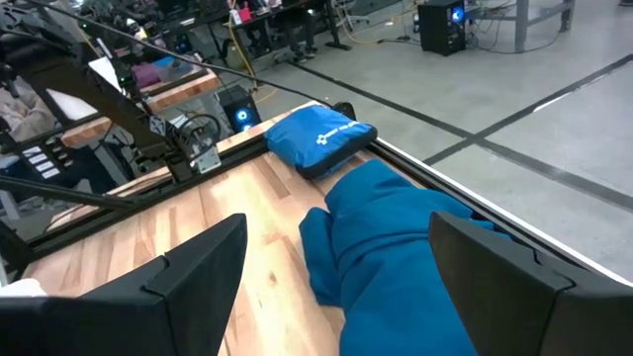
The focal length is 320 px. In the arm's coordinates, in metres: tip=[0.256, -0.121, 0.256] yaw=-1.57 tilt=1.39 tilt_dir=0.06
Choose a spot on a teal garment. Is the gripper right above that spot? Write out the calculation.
Teal garment: pixel (415, 248)
Going straight down, the gripper lands: below the picture
Offset right in the picture ≈ 0.040 m
Offset up in the picture ≈ 0.161 m
Picture right, in the arm's axes = (cos(yaw), sin(yaw)) = (cos(-1.57), sin(-1.57)) = (0.001, -1.000)
Picture up, in the arm's axes = (-sin(yaw), cos(yaw)) = (1.000, 0.001)
Move = offset right × picture right + offset up × picture up = 0.040 × (0.001, -1.000) + 0.161 × (1.000, 0.001) = (0.161, -0.040) m
New position = tip + move = (0.256, -0.121) + (0.161, -0.040) = (0.417, -0.161) m
Length of the move = √(0.161² + (-0.040)²) = 0.166 m
Lined up (within 0.02 m)? 0.166 ≥ 0.02, so no
